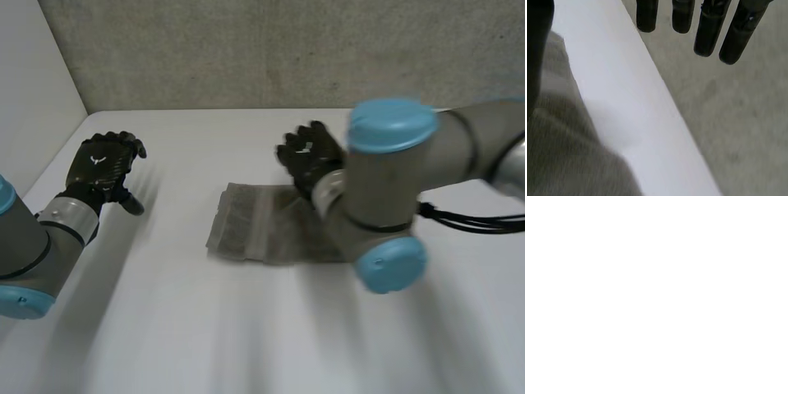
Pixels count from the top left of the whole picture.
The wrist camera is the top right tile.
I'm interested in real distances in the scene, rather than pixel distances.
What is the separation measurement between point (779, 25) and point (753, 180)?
369 millimetres

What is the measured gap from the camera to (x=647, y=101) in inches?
20.68

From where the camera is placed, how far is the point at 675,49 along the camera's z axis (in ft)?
2.198

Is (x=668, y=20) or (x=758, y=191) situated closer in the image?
(x=758, y=191)

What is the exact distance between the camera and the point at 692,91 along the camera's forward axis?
0.643 metres

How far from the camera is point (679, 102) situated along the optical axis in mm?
657

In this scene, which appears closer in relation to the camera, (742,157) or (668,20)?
(742,157)

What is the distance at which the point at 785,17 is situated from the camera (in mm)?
551

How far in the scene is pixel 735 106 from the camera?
1.940 ft

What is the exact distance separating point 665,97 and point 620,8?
314 mm

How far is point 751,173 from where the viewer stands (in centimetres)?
56.9

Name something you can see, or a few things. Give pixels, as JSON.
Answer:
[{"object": "towel", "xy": [554, 185]}]

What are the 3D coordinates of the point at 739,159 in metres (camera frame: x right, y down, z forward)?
(0.202, 0.152, 0.582)

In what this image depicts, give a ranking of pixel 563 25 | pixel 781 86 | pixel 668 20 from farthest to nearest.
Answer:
1. pixel 668 20
2. pixel 781 86
3. pixel 563 25

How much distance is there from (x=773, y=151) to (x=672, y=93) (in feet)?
0.949

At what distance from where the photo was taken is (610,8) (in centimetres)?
63.5

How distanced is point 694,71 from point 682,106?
3.94 inches

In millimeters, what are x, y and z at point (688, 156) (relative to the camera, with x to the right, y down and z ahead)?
(73, 139, 554)
